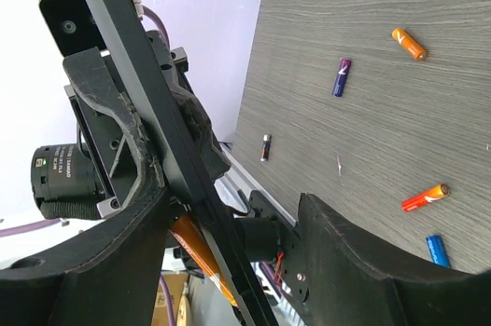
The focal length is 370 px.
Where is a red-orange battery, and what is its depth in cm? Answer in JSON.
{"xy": [441, 191], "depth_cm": 28.4}
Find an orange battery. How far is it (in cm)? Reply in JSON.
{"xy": [405, 40], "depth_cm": 32.6}
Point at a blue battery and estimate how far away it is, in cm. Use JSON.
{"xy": [435, 242], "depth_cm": 28.8}
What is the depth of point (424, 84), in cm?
31.6
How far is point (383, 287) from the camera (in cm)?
6.3
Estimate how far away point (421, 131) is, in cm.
31.6
